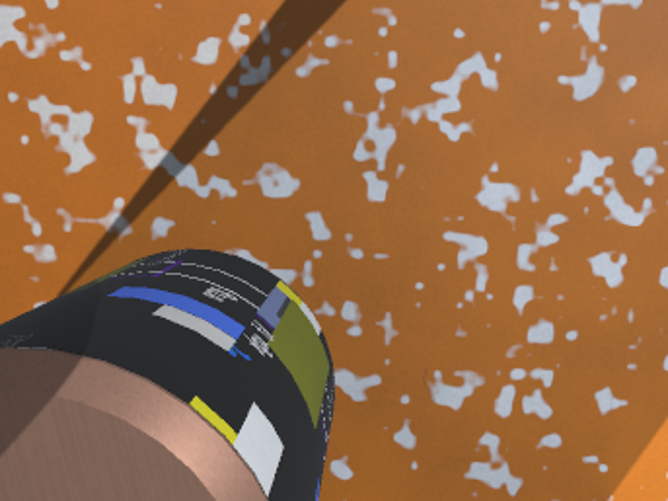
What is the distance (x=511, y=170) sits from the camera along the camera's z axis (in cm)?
23.1

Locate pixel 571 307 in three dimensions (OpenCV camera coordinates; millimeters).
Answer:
(57, 14, 234)

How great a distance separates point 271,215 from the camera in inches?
9.25

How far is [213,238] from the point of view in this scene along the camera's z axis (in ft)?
0.775

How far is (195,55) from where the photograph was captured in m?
0.232

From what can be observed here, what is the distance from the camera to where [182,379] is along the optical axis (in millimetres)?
127

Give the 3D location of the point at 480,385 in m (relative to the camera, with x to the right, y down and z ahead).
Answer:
(0.035, 0.033, 0.237)

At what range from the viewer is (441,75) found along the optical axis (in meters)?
0.230

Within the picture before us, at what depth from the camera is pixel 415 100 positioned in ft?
0.756

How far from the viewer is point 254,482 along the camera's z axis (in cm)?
11.9

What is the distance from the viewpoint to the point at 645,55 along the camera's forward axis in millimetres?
227
